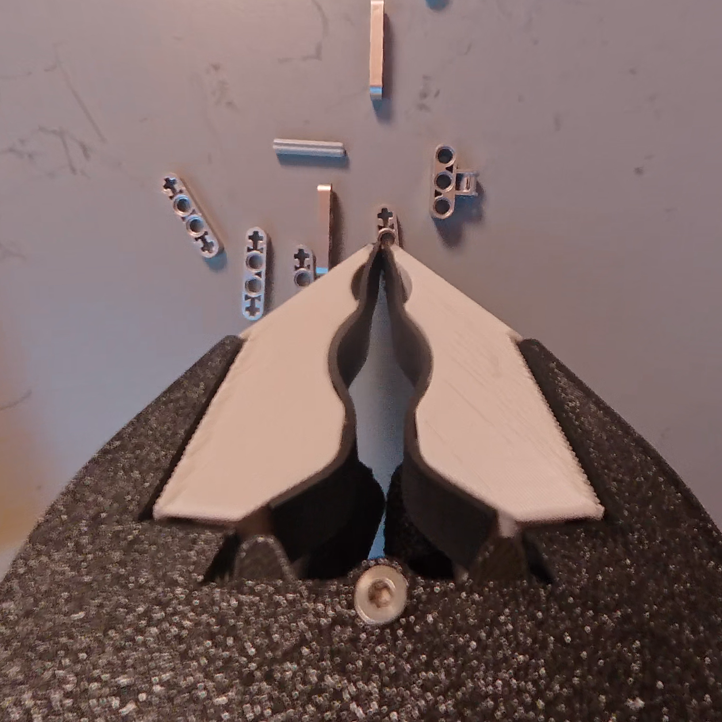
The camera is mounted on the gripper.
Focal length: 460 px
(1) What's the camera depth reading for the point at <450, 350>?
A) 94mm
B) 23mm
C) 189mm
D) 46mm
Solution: A) 94mm
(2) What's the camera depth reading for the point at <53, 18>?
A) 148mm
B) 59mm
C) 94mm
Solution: A) 148mm
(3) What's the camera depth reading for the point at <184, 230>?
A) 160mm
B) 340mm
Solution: A) 160mm
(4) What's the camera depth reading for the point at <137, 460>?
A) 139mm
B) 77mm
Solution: B) 77mm
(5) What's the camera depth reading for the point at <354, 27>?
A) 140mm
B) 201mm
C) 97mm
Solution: A) 140mm
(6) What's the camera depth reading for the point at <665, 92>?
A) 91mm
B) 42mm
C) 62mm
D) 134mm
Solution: D) 134mm
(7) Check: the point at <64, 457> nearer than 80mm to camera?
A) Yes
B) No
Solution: B) No
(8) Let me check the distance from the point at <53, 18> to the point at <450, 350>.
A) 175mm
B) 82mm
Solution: A) 175mm
